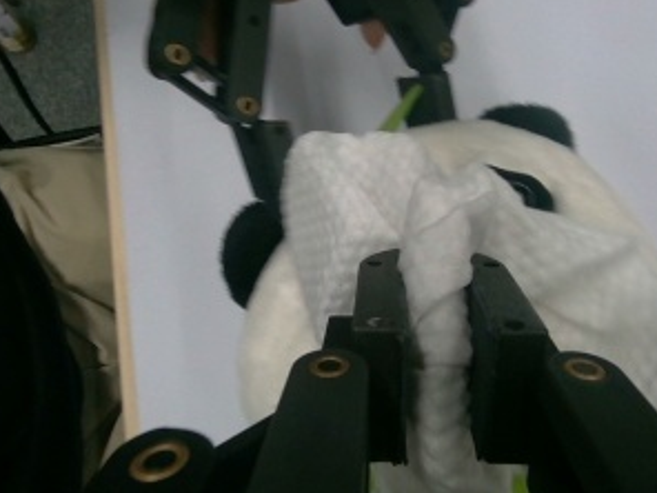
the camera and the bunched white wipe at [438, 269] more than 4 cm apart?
yep

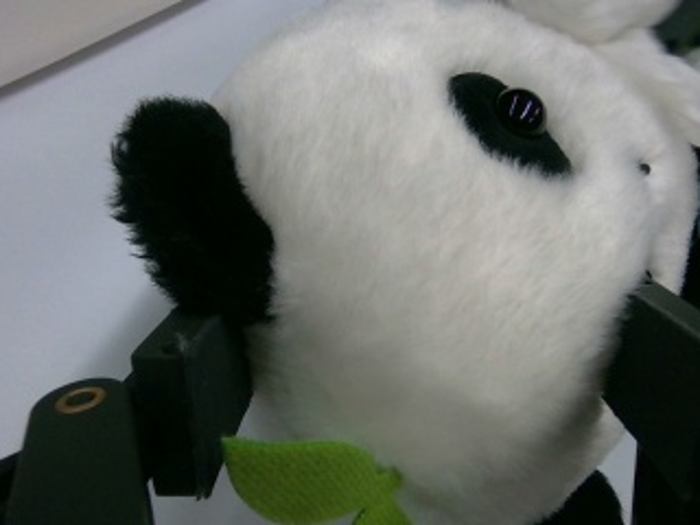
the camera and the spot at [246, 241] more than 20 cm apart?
nope

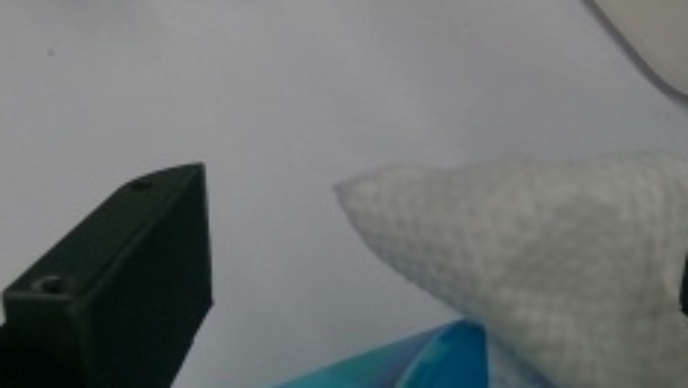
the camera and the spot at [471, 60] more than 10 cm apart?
yep

